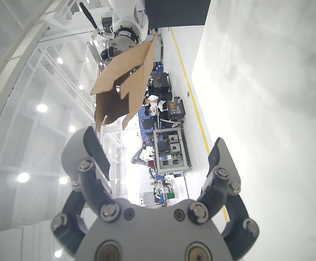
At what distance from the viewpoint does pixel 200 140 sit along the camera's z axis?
2276mm

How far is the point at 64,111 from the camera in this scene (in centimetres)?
545.2

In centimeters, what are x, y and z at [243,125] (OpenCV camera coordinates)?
(26.5, -1.8, 34.0)

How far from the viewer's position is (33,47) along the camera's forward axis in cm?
428.6

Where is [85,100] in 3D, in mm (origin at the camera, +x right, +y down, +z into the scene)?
(-3834, -1778, 6496)

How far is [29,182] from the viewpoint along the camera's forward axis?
12.942 feet

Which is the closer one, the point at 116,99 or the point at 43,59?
the point at 116,99

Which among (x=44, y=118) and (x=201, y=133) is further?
(x=44, y=118)

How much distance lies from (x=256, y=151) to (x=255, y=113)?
0.341 ft

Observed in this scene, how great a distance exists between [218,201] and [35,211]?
6.67 m

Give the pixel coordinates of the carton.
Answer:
(123, 89)

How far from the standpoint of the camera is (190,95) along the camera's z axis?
99.84 inches

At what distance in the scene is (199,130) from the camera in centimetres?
229.2

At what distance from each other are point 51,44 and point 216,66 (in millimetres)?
7700

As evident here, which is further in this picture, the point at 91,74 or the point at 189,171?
the point at 91,74

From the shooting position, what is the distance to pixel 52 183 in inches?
184.41

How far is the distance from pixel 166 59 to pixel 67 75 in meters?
4.90

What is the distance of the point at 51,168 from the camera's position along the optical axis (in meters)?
4.71
